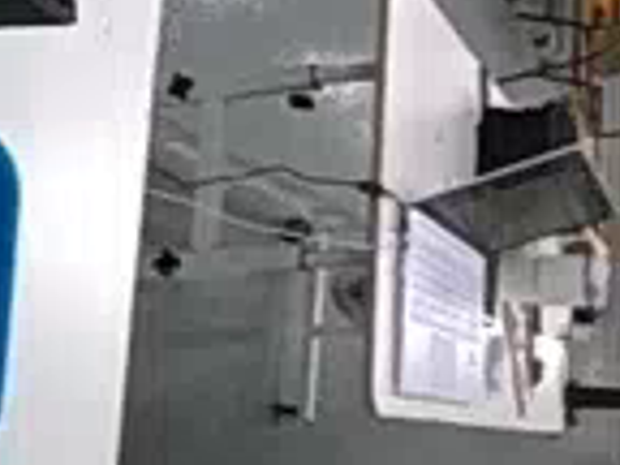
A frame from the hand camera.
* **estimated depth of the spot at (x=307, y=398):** 2.35 m.
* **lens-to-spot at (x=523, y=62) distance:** 4.78 m.
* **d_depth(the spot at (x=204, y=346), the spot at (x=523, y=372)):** 0.34 m.
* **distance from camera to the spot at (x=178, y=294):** 2.01 m.
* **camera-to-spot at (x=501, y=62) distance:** 4.38 m.
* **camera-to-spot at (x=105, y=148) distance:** 0.59 m.
